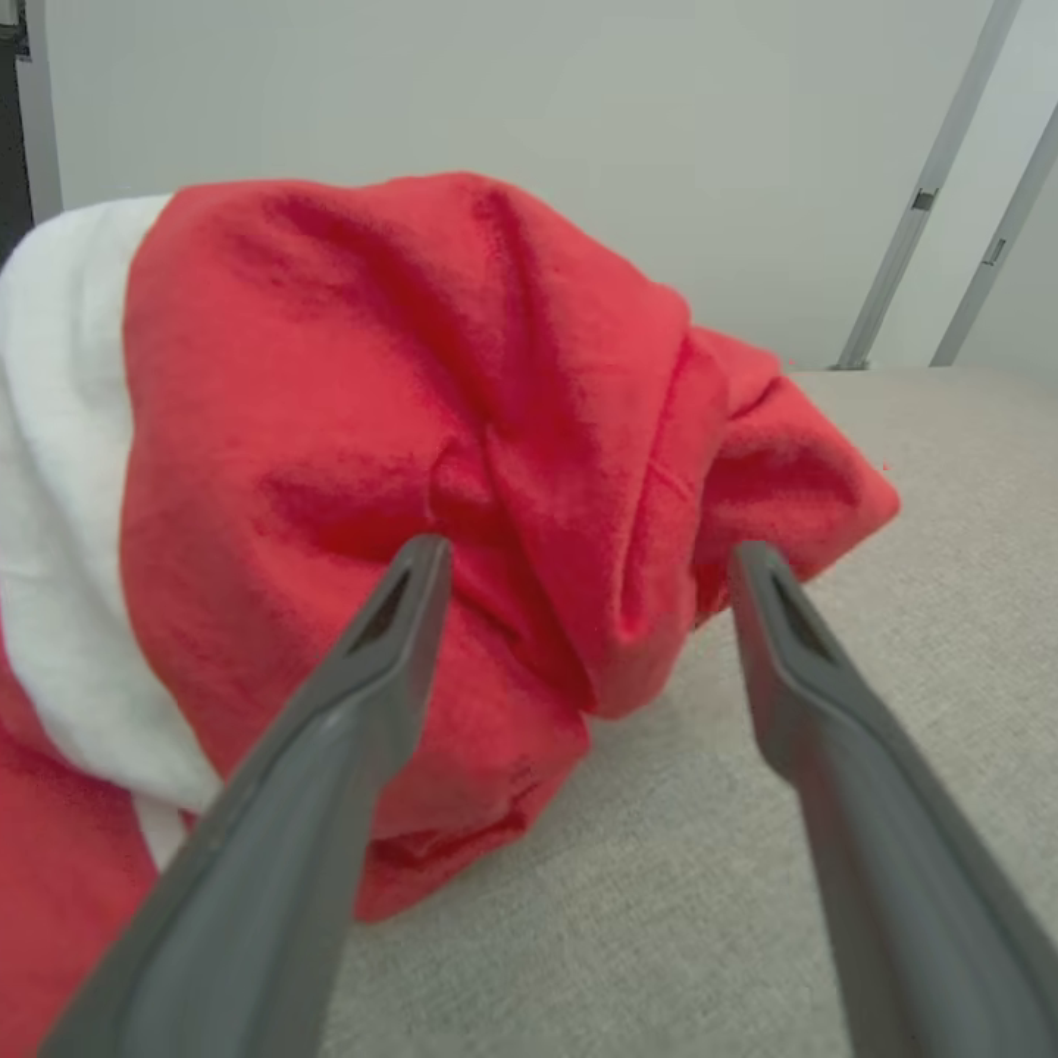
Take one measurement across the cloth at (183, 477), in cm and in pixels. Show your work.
Physical span: about 15.4 cm
Edges: (4, 269), (500, 845)
Span in pixels = sqrt((500 - 4)^2 + (845 - 269)^2) = 760 px
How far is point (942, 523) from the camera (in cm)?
38.2
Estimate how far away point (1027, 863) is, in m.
0.21
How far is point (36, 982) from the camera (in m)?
0.11
